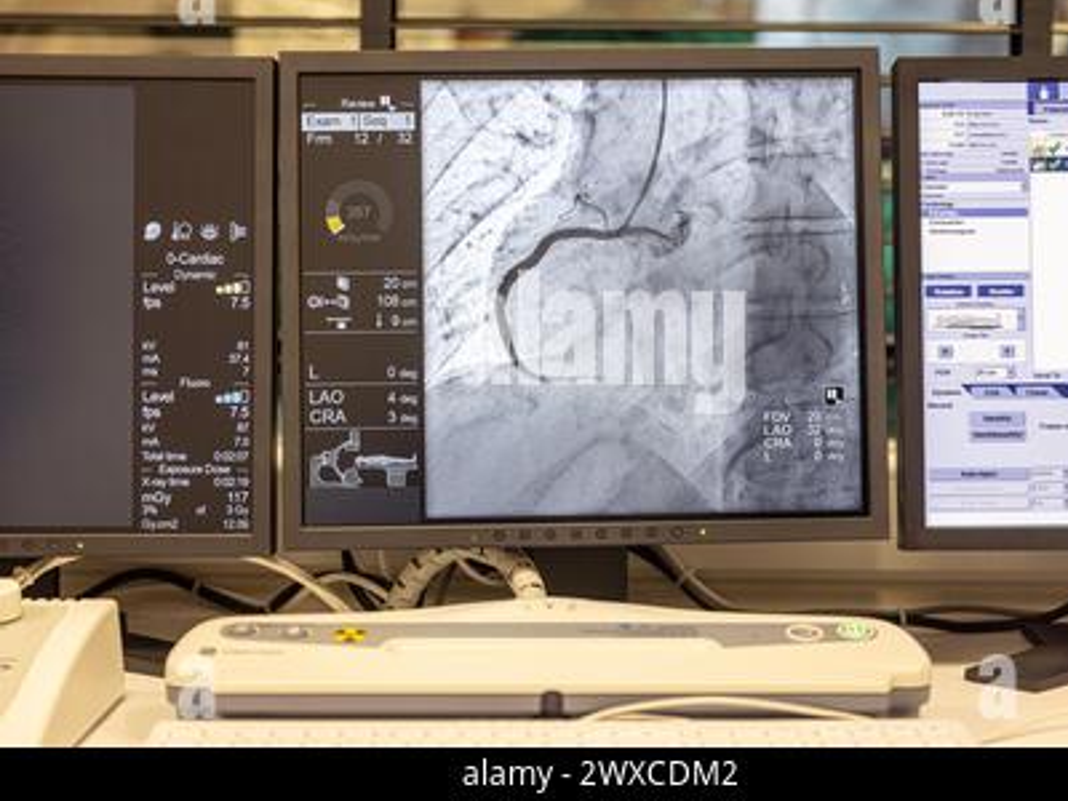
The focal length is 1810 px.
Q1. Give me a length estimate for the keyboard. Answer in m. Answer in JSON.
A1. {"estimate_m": 0.46}

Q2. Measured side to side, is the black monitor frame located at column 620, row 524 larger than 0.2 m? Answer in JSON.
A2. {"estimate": true}

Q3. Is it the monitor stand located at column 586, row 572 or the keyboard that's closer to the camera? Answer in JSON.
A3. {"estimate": "keyboard"}

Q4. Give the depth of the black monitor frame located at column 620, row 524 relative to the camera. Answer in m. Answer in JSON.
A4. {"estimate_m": 1.21}

